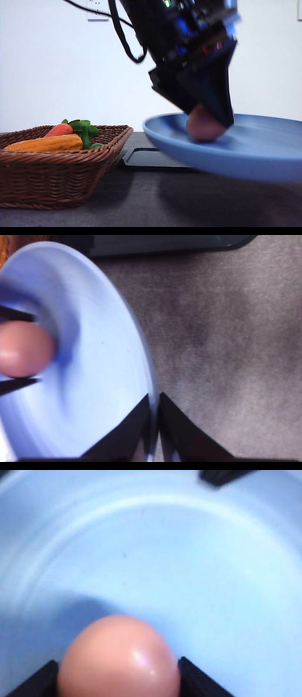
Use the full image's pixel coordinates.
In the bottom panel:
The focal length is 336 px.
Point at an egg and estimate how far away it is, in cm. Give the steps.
Location: (119, 695)
Edges: (57, 690), (179, 690)
Apparent span = 179 - 57 = 122 px
Actual span ≈ 3.9 cm
Depth = focal length * actual span / apparent span = 336 * 3.9 / 122 = 10.7 cm
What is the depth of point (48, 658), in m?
0.160
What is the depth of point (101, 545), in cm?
17.0
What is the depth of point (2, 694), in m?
0.142
